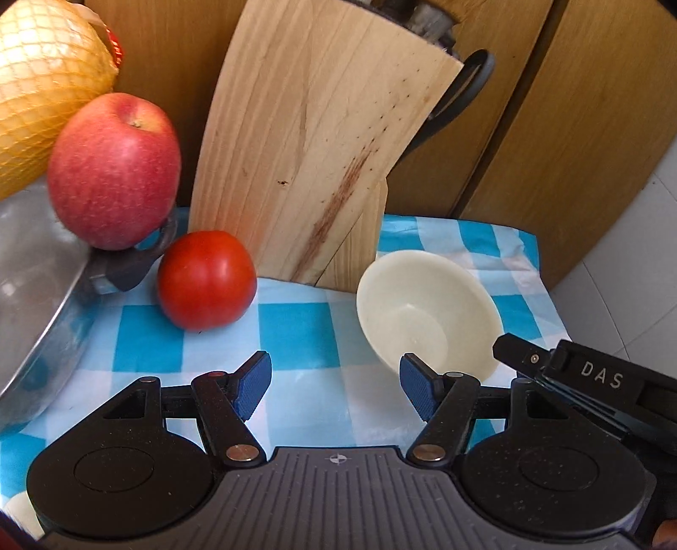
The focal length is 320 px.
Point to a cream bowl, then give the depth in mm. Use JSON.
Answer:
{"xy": [427, 313], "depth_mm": 250}

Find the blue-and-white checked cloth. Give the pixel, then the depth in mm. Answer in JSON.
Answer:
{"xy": [296, 313], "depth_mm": 237}

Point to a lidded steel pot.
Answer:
(34, 275)

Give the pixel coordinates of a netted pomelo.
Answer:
(42, 85)

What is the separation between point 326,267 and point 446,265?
96 mm

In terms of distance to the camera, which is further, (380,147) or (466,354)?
(466,354)

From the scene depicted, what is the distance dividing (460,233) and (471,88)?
21.9 cm

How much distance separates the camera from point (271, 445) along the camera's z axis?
175mm

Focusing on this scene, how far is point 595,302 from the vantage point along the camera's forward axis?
463 mm

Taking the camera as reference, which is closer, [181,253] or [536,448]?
[536,448]

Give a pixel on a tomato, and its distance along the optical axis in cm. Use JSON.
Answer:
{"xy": [207, 279], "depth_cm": 17.8}

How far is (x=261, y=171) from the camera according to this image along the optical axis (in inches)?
6.85

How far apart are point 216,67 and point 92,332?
0.707 feet

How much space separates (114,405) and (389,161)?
0.172 m

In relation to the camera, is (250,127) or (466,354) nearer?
(250,127)

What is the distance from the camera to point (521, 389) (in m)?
0.083

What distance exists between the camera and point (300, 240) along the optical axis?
8.57 inches

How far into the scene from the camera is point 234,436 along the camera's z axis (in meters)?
0.066

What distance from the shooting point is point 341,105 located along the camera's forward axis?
0.143m

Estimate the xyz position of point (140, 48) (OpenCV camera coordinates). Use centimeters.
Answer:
(-14.0, -16.8, 14.2)

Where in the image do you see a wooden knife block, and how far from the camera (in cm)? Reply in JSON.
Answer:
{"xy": [313, 148], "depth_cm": 16.3}

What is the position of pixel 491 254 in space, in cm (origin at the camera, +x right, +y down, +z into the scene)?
(17.9, -3.7, 33.8)

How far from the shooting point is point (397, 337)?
0.238 meters
